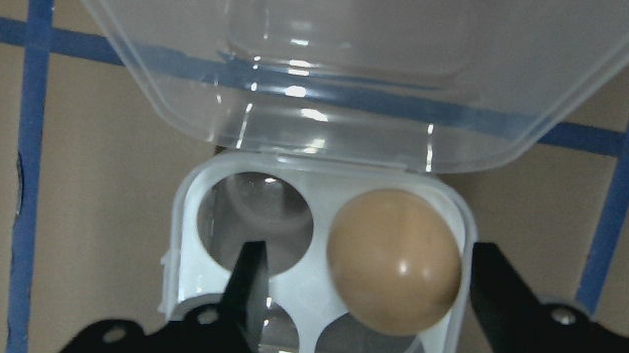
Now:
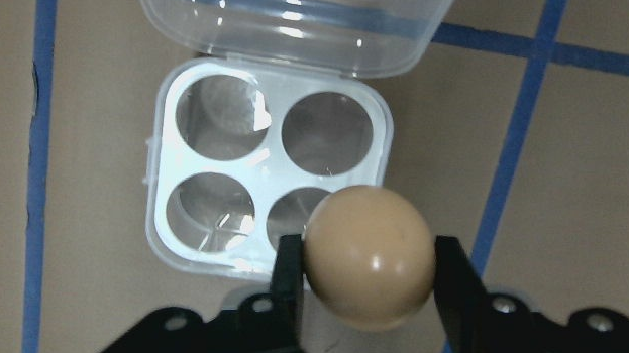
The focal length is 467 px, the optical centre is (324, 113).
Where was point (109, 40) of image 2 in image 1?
[110, 128]
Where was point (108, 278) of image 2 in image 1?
out of view
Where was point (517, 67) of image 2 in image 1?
[604, 165]
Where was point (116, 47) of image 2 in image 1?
[119, 137]
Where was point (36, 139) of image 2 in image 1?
[20, 243]
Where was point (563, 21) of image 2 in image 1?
out of view
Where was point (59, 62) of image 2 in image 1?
[48, 152]
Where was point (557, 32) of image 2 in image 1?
out of view
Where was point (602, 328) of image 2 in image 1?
on the gripper
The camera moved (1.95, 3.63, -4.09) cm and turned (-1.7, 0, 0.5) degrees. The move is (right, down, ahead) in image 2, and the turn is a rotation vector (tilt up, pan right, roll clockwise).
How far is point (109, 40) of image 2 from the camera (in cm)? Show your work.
Same point in image 1: (110, 128)
Lens distortion: small
With the camera's turn undone = (110, 128) rotated by (1.7, 0, -0.5) degrees = (110, 116)
Shift in y = 116 - 40 = 76 px
Pixels from centre = 116 - 113 = 3 px
Depth = (focal length * move down - pixels from centre * move ahead) / shift = (467 * 3.63 - 3 * (-4.09)) / 76 = (1695.21 - (-12.27)) / 76 = 1707.48 / 76 = 22.5 cm
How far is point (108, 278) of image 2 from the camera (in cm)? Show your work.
Same point in image 1: out of view, so can't triangulate
Depth by eye ≈ 25.6 cm
